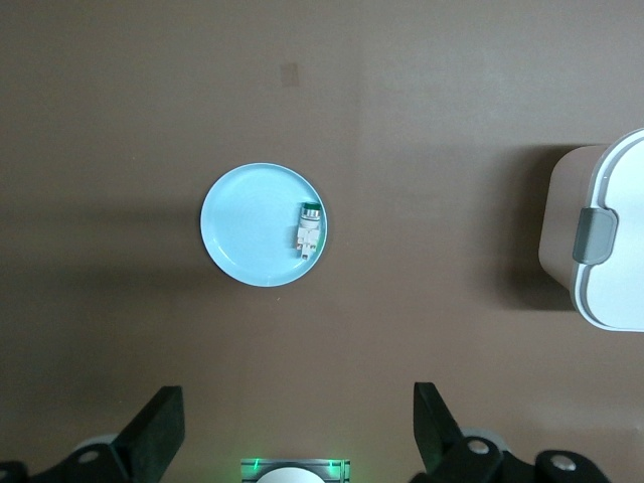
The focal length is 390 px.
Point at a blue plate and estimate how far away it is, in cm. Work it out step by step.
Pixel: (242, 226)
Edge pixels: (200, 225), (327, 225)
Span in the image = 327 − 200 = 127 px
True span ≈ 18.7 cm
Depth = focal length × true span ÷ span in the image = 390 × 18.7 ÷ 127 = 57.4 cm
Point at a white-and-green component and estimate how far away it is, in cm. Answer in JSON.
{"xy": [308, 229], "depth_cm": 55.5}
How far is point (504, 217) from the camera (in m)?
0.586
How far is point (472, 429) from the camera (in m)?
0.681
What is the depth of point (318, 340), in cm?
63.7
